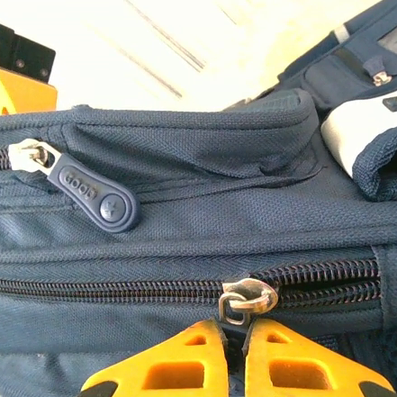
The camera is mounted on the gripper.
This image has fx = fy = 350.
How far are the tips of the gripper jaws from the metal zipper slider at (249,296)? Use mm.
13mm

